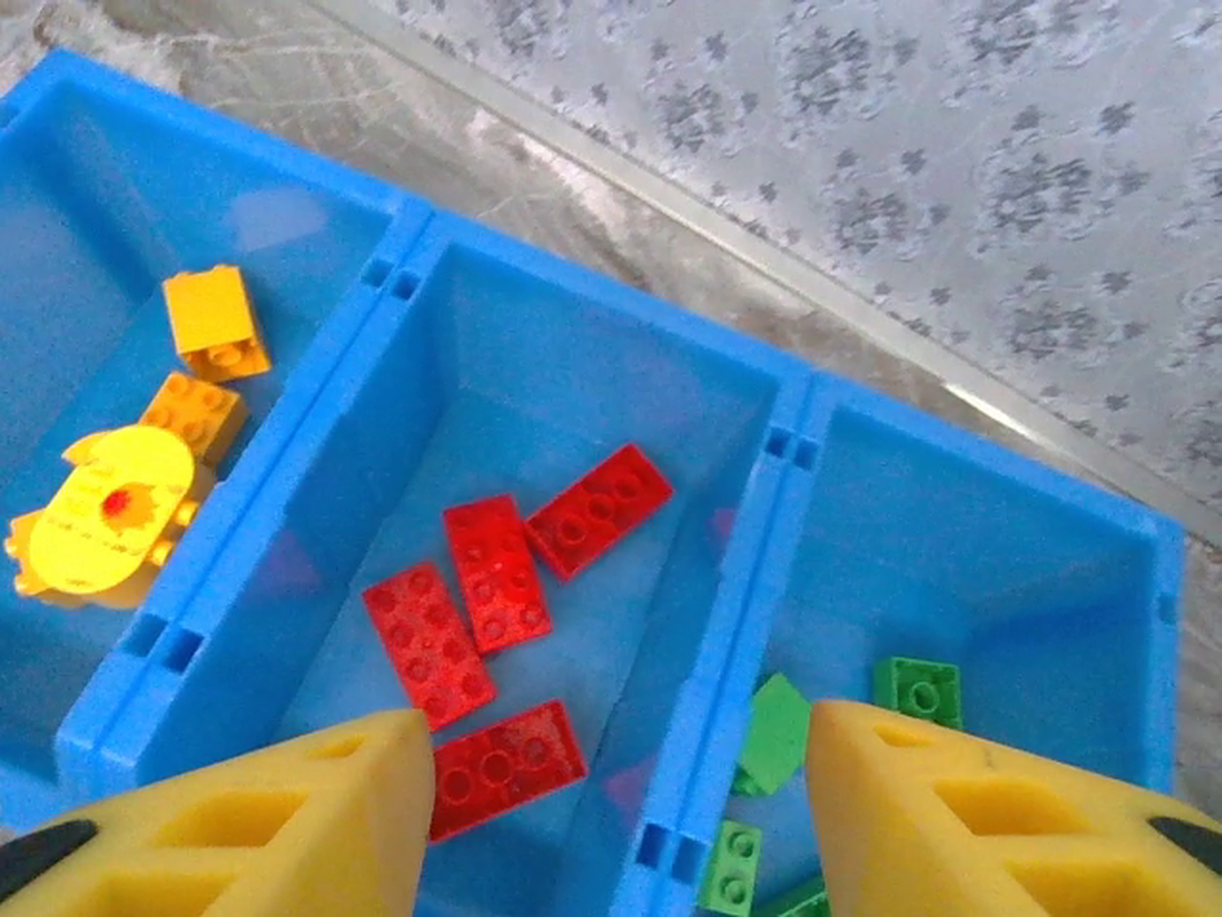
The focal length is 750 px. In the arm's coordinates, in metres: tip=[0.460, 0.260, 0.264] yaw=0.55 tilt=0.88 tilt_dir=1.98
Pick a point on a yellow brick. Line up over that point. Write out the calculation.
Yellow brick: at (218, 342)
Spot straight below the gripper: (524, 782)
Offset right in the image ≈ -0.140 m
Offset up in the image ≈ 0.176 m
Image right, in the arm's axes = (cos(yaw), sin(yaw)) = (cos(0.55), sin(0.55)) = (0.853, 0.523)
Image up, in the arm's axes = (-sin(yaw), cos(yaw)) = (-0.523, 0.853)
Move = offset right · image right + offset up · image up = -0.140 · (0.853, 0.523) + 0.176 · (-0.523, 0.853) = (-0.211, 0.077) m
Goal = tip + move = (0.460, 0.260) + (-0.211, 0.077) = (0.249, 0.337) m
Distance to move = √((-0.211)² + 0.077²) = 0.225 m
Already lined up (within 0.02 m)? 0.225 ≥ 0.02, so no
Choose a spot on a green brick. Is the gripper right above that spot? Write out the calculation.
Green brick: at (919, 688)
Spot straight below the gripper: (524, 782)
Offset right in the image ≈ 0.175 m
Offset up in the image ≈ 0.037 m
Image right, in the arm's axes = (cos(yaw), sin(yaw)) = (cos(0.55), sin(0.55)) = (0.853, 0.523)
Image up, in the arm's axes = (-sin(yaw), cos(yaw)) = (-0.523, 0.853)
Move = offset right · image right + offset up · image up = 0.175 · (0.853, 0.523) + 0.037 · (-0.523, 0.853) = (0.130, 0.123) m
Goal = tip + move = (0.460, 0.260) + (0.130, 0.123) = (0.590, 0.383) m
Distance to move = √(0.130² + 0.123²) = 0.179 m
Lined up (within 0.02 m)? 0.179 ≥ 0.02, so no
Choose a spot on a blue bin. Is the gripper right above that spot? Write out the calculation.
Blue bin: at (128, 186)
Spot straight below the gripper: (524, 782)
Offset right in the image ≈ -0.180 m
Offset up in the image ≈ 0.233 m
Image right, in the arm's axes = (cos(yaw), sin(yaw)) = (cos(0.55), sin(0.55)) = (0.853, 0.523)
Image up, in the arm's axes = (-sin(yaw), cos(yaw)) = (-0.523, 0.853)
Move = offset right · image right + offset up · image up = -0.180 · (0.853, 0.523) + 0.233 · (-0.523, 0.853) = (-0.275, 0.105) m
Goal = tip + move = (0.460, 0.260) + (-0.275, 0.105) = (0.185, 0.365) m
Distance to move = √((-0.275)² + 0.105²) = 0.294 m
Lined up (within 0.02 m)? 0.294 ≥ 0.02, so no
